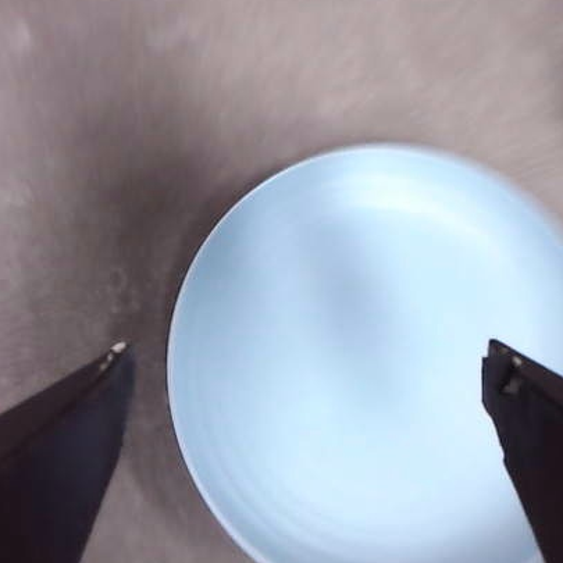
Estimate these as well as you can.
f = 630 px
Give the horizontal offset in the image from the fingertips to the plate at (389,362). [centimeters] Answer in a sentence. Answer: Lining my fingers up with the plate at (389,362) takes a sideways move of 4 centimeters right.
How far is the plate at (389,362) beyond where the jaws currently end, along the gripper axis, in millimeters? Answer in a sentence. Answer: The forward distance from the fingertips along the tool axis to the plate at (389,362) is 133 millimeters.
